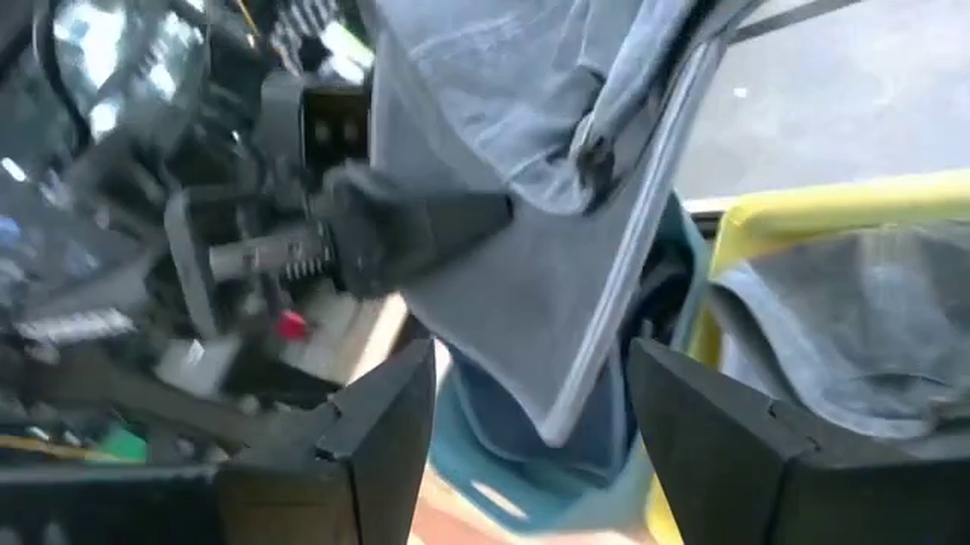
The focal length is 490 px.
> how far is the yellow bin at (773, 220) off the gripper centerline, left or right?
8.0 inches right
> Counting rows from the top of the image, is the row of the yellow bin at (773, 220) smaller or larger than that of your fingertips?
smaller
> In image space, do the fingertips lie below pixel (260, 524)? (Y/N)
N
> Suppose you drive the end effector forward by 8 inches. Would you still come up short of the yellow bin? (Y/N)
Y
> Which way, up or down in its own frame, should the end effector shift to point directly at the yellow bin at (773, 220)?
down
